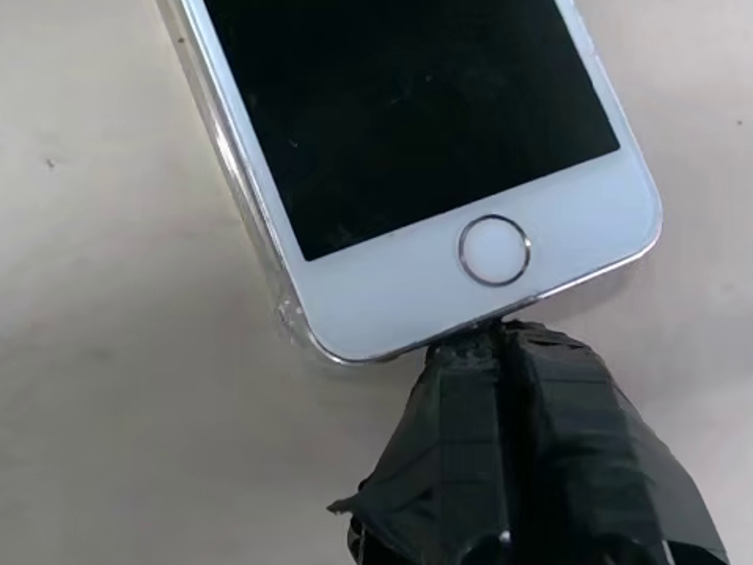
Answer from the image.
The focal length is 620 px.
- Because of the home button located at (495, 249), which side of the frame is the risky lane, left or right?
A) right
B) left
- A
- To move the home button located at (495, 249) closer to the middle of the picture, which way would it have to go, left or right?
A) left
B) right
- A
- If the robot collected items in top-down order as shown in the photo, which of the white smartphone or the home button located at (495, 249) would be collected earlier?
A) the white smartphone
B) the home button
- A
